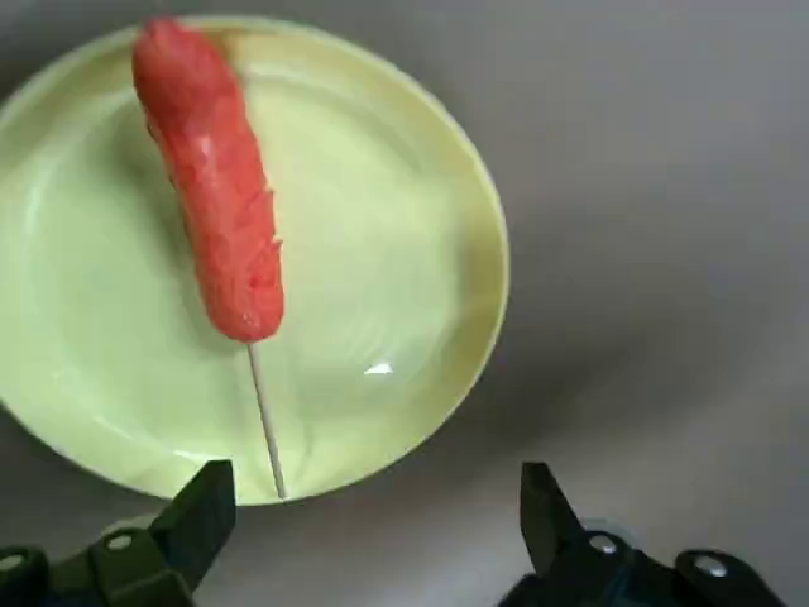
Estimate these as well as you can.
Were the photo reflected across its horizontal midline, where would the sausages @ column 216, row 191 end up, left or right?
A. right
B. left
B. left

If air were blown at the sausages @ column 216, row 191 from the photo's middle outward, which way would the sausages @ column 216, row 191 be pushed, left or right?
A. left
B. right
A. left

